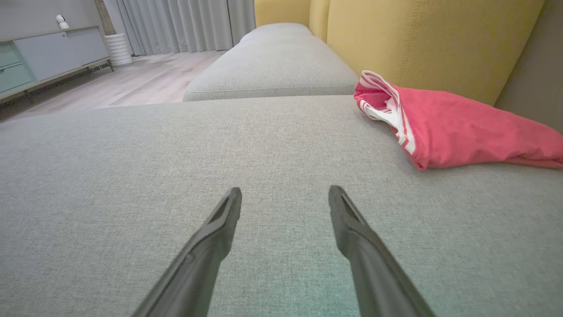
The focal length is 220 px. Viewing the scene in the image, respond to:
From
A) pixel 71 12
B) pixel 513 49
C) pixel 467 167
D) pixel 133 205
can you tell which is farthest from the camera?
pixel 71 12

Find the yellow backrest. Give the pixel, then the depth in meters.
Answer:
(422, 39), 0.473 meters

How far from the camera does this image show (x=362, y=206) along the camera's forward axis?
18.8 cm

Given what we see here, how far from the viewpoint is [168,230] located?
0.176 metres

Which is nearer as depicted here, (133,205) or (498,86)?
(133,205)

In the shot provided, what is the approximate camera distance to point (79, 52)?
6.946ft

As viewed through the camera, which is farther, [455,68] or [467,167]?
[455,68]

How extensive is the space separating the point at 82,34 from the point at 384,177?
10.692 ft

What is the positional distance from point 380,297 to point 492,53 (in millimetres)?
693

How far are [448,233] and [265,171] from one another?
16.5 cm

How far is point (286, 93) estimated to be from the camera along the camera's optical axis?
2.020ft

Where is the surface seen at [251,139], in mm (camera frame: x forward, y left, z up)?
(270, 37, 45)

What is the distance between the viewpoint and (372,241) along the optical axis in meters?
0.073

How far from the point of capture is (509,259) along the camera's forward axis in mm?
149

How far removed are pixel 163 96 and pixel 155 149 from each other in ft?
5.658

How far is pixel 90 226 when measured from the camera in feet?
0.596

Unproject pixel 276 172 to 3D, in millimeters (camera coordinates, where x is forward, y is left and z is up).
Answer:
(222, 5, 4)

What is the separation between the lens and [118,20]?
2.982m
